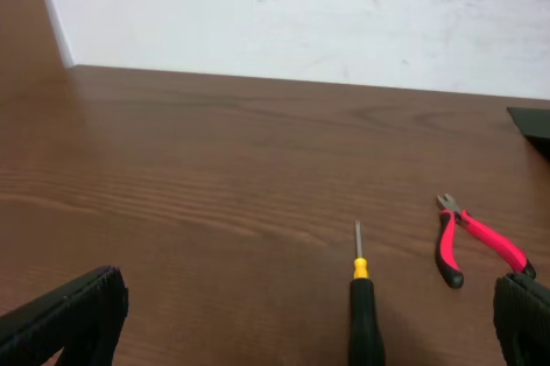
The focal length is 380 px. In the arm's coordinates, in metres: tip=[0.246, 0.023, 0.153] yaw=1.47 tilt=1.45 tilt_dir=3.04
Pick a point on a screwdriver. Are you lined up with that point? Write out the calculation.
Screwdriver: pixel (367, 344)
Spot straight below the gripper: below the picture
Gap right in the picture: about 0.038 m
Gap up in the picture: about 0.076 m
Picture right, in the arm's axes = (cos(yaw), sin(yaw)) = (cos(1.47), sin(1.47)) = (0.101, 0.995)
Picture up, in the arm's axes = (-sin(yaw), cos(yaw)) = (-0.995, 0.101)
Move = gap right * picture right + gap up * picture up = 0.038 * (0.101, 0.995) + 0.076 * (-0.995, 0.101) = (-0.072, 0.045) m
New position = tip + move = (0.246, 0.023) + (-0.072, 0.045) = (0.174, 0.068) m
Length of the move = sqrt((-0.072)^2 + 0.045^2) = 0.085 m
Lined up (within 0.02 m)? 0.085 >= 0.02, so no
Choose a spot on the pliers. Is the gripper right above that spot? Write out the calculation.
Pliers: pixel (455, 216)
Spot straight below the gripper: below the picture
Gap right in the picture: about 0.134 m
Gap up in the picture: about 0.204 m
Picture right, in the arm's axes = (cos(yaw), sin(yaw)) = (cos(1.47), sin(1.47)) = (0.101, 0.995)
Picture up, in the arm's axes = (-sin(yaw), cos(yaw)) = (-0.995, 0.101)
Move = gap right * picture right + gap up * picture up = 0.134 * (0.101, 0.995) + 0.204 * (-0.995, 0.101) = (-0.189, 0.154) m
New position = tip + move = (0.246, 0.023) + (-0.189, 0.154) = (0.057, 0.177) m
Length of the move = sqrt((-0.189)^2 + 0.154^2) = 0.244 m
Lined up (within 0.02 m)? 0.244 >= 0.02, so no
